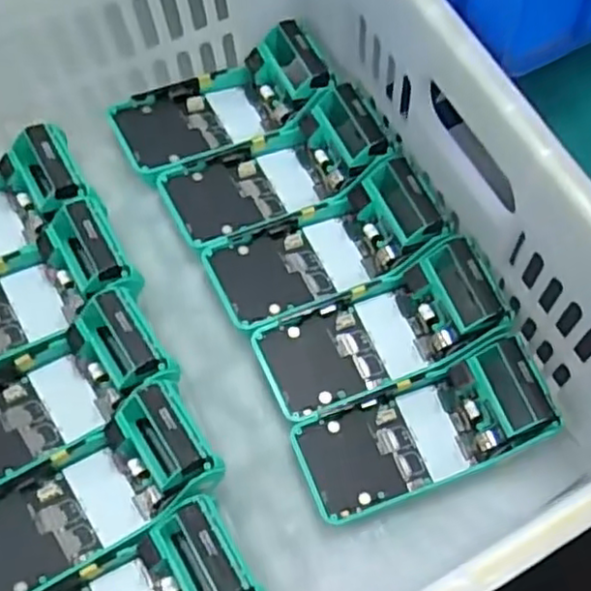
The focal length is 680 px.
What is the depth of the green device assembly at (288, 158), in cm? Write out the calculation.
Opposite edges: (178, 224), (376, 119)
Real span ≈ 16.7 cm
Apparent span = √((376 - 178)² + (224 - 119)²) = 224 px
Distance = focal length × real span / apparent span = 680 × 16.7 / 224 = 50.7 cm
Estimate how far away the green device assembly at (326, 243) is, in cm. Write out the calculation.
Opposite edges: (225, 306), (431, 196)
Real span ≈ 16.8 cm
Apparent span = √((431 - 225)² + (306 - 196)²) = 234 px
Distance = focal length × real span / apparent span = 680 × 16.8 / 234 = 48.8 cm
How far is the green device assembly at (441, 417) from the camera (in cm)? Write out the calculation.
Opposite edges: (307, 482), (541, 381)
Real span ≈ 16.9 cm
Apparent span = √((541 - 307)² + (482 - 381)²) = 255 px
Distance = focal length × real span / apparent span = 680 × 16.9 / 255 = 45.1 cm
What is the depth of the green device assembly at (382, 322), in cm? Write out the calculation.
Opposite edges: (270, 385), (489, 278)
Real span ≈ 16.8 cm
Apparent span = √((489 - 270)² + (385 - 278)²) = 244 px
Distance = focal length × real span / apparent span = 680 × 16.8 / 244 = 46.8 cm
